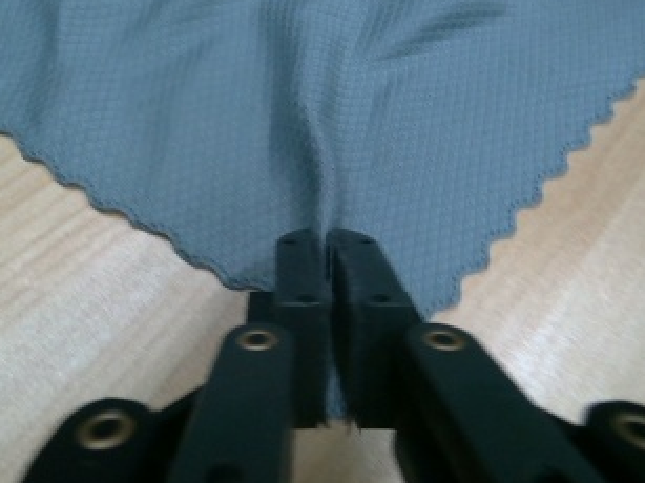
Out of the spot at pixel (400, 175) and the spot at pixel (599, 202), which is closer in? spot at pixel (400, 175)
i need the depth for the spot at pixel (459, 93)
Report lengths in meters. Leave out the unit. 0.131
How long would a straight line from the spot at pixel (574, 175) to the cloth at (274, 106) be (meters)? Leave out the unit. 0.088
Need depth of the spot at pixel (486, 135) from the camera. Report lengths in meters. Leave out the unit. 0.124
